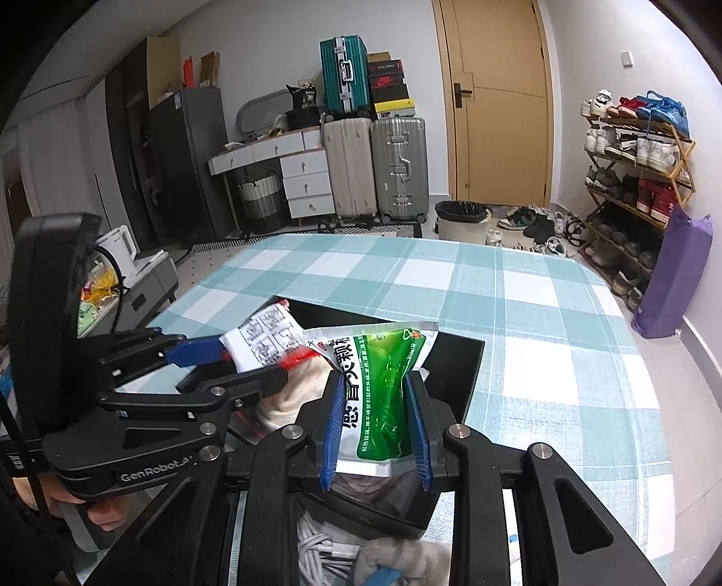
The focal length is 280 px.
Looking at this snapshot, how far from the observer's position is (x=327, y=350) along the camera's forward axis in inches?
5.22

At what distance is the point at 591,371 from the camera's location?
0.691ft

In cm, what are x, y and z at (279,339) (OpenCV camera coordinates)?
(-5.9, 1.7, 16.6)

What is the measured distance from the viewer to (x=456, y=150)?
1896 mm

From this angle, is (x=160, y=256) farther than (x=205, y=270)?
No

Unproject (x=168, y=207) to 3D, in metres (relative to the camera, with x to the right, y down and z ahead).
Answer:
(-1.919, -0.970, 1.903)

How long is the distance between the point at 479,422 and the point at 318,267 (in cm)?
33.3

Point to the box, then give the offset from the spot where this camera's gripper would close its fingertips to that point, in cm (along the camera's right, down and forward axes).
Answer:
(469, 361), offset (5.9, -0.5, 3.6)

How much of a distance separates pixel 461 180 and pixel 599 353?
7.270 ft

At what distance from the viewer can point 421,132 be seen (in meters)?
1.45

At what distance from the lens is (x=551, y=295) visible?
0.32m

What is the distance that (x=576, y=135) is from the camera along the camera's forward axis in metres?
1.36

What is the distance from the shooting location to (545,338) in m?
0.26

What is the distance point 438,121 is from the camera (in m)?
1.76

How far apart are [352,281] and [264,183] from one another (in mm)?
1857

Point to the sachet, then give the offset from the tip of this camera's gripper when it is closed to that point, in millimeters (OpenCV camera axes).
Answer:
[384,397], offset (3, 1, -11)

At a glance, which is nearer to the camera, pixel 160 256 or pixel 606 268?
pixel 160 256

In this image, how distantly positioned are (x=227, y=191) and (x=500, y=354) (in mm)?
2419

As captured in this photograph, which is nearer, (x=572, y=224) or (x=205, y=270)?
(x=572, y=224)
